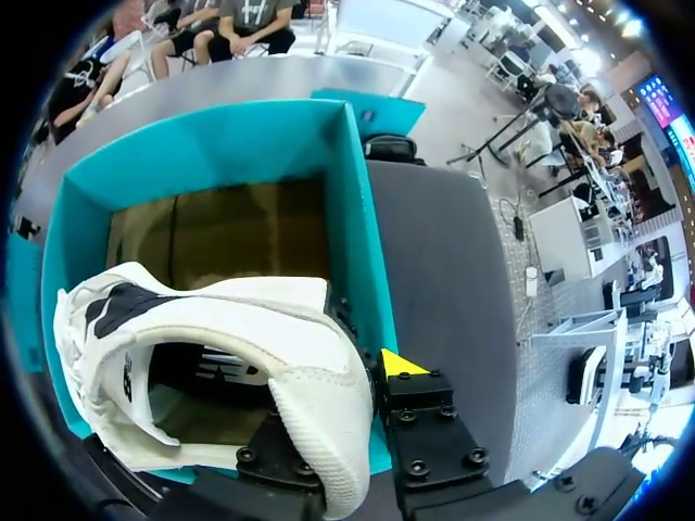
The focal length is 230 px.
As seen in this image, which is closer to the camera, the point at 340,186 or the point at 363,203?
the point at 363,203

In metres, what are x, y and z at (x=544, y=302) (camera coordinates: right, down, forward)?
(1.582, 0.308, 1.515)

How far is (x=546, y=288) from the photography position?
156.0cm

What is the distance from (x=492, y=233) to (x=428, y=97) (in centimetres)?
198.9

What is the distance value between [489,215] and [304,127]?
35.9cm

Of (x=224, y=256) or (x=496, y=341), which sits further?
(x=496, y=341)

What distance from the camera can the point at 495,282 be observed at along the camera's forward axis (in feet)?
1.154

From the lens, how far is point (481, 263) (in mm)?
350

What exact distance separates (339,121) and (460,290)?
282mm

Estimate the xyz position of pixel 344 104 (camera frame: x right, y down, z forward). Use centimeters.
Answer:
(-1.6, -14.3, 16.5)

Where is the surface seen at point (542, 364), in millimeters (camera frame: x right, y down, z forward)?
(1543, 837, 1382)

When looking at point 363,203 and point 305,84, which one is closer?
point 363,203

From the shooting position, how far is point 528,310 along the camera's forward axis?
1.419 m

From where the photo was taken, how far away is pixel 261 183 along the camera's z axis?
0.261 m

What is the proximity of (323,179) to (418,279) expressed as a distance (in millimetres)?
186

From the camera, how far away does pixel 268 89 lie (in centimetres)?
49.4

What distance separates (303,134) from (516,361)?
494 millimetres

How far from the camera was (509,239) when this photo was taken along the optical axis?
1.503 meters

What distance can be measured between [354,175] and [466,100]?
8.933ft

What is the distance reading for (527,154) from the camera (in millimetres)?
1860

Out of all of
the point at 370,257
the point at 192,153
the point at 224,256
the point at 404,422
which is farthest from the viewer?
the point at 224,256

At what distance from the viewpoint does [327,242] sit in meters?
0.272

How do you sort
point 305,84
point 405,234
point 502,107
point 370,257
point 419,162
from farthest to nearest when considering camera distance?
point 502,107
point 419,162
point 305,84
point 405,234
point 370,257
